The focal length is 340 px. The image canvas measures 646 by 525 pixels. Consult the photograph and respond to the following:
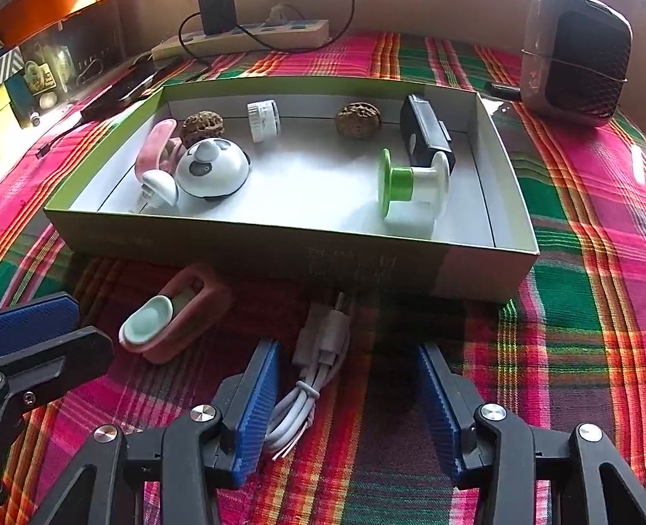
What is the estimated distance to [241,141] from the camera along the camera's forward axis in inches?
8.72

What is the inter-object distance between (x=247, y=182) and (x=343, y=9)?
410 mm

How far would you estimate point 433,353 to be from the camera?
10.2 cm

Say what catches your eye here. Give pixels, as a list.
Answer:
- white cable (311,384)

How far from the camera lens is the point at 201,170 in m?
0.174

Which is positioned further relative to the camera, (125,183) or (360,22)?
(360,22)

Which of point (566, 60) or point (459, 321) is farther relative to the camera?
point (566, 60)

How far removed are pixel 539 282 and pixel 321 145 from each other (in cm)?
15.4

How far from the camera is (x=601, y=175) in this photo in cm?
19.8

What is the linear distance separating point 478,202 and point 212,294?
0.478 ft

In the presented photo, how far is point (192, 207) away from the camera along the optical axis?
0.595 ft

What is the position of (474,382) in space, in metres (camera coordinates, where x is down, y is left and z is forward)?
(0.046, -0.058, 0.116)

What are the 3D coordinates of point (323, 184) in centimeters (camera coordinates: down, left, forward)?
(-4.4, 0.0, 18.8)

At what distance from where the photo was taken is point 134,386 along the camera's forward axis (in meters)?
0.121

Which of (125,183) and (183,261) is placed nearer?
(183,261)

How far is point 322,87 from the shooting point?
21.6cm

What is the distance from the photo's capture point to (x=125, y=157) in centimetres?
20.5

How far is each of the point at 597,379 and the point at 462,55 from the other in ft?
1.386
